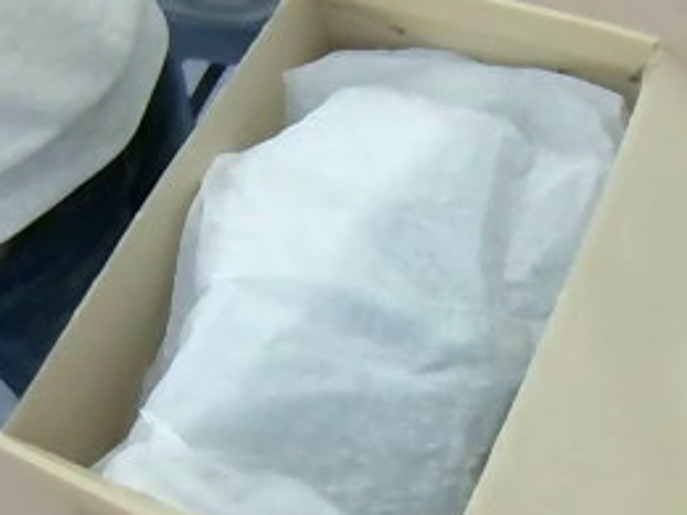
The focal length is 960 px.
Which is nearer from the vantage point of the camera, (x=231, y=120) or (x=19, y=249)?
(x=231, y=120)

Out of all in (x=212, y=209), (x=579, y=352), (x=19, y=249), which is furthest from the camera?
(x=19, y=249)

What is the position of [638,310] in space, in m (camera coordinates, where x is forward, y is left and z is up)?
(0.421, -0.133, -0.022)

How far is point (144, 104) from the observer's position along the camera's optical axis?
679 mm

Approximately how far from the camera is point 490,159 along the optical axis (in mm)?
506

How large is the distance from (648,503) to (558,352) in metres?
0.079

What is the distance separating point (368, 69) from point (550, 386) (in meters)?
0.245

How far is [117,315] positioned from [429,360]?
0.530 ft

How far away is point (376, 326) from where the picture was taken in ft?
1.498

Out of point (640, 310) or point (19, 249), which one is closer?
point (640, 310)

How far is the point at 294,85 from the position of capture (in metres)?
0.568

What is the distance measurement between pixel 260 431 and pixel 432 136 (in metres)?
0.189

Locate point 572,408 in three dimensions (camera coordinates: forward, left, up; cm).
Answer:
(39.4, -9.7, -6.2)

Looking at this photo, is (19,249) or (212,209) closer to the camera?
(212,209)

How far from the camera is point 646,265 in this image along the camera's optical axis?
16.94 inches

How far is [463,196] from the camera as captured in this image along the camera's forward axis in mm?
492

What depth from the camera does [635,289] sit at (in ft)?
1.391

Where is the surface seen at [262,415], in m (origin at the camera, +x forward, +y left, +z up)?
(0.436, 0.037, -0.073)

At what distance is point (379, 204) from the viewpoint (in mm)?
491

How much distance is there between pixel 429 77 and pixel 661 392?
0.763 ft

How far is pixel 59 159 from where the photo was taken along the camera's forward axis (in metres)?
0.626

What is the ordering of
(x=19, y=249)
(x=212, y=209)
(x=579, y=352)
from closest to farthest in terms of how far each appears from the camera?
(x=579, y=352), (x=212, y=209), (x=19, y=249)

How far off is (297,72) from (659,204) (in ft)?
0.767
